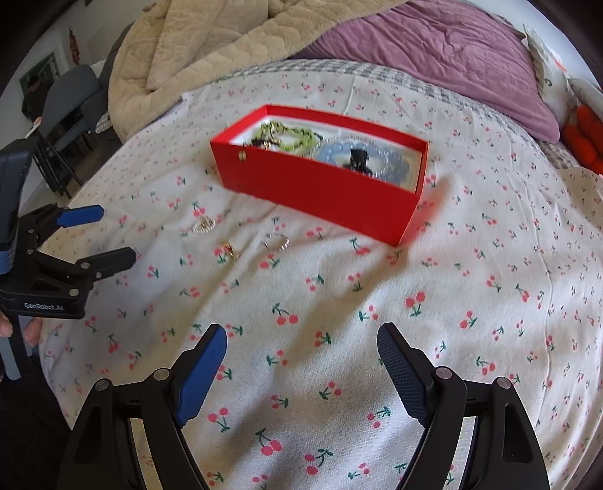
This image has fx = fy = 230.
the spot at pixel (x=351, y=348) compared to the spot at pixel (x=128, y=177), nearer	the spot at pixel (x=351, y=348)
camera-to-spot at pixel (x=103, y=256) distance	12.1 cm
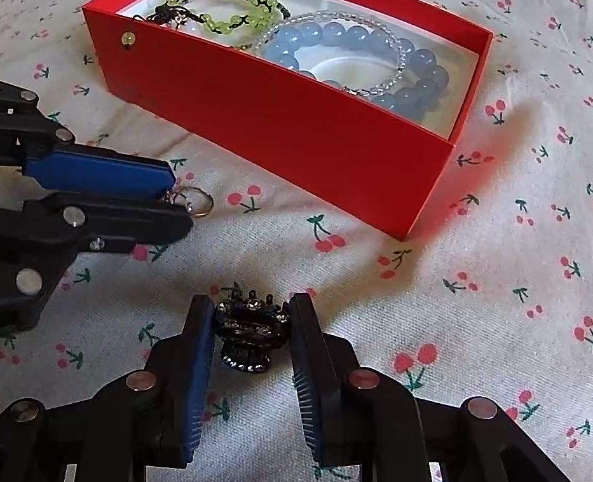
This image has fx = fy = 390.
the spot at pixel (x=174, y=474) compared to the spot at pixel (x=508, y=147), nearer	the spot at pixel (x=174, y=474)
camera-to-spot at pixel (x=416, y=147) distance	11.6 cm
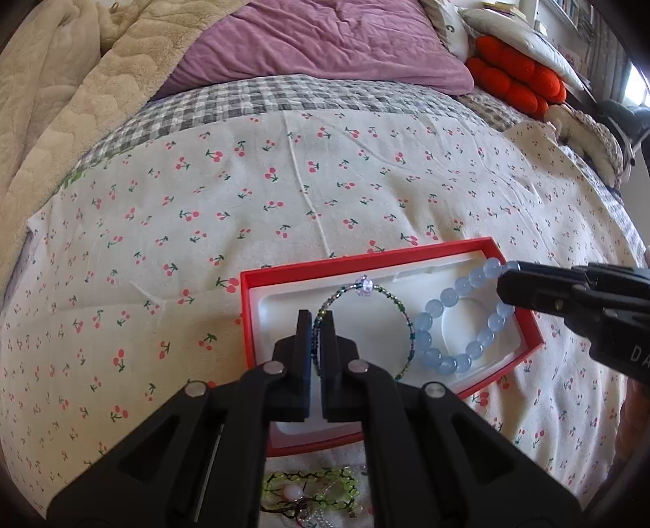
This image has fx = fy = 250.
the spot at pixel (x=240, y=383) compared to the spot at pixel (x=250, y=294), nearer	the spot at pixel (x=240, y=383)
camera-to-spot at pixel (x=471, y=363) distance	11.7 cm
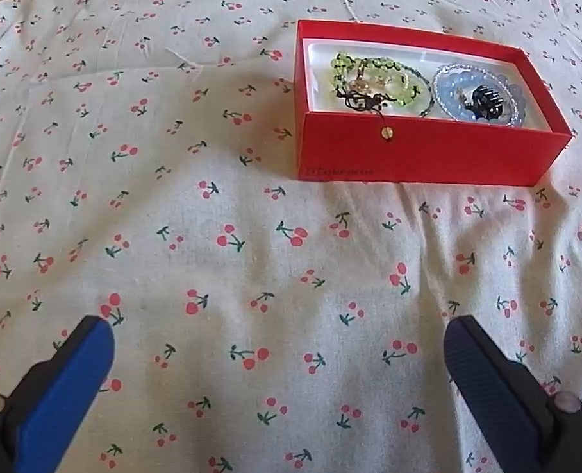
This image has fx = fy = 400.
the spot at pixel (x=88, y=49) compared to the spot at pixel (x=50, y=298), nearer	the spot at pixel (x=50, y=298)
camera-to-spot at pixel (x=38, y=445) distance	6.2 cm
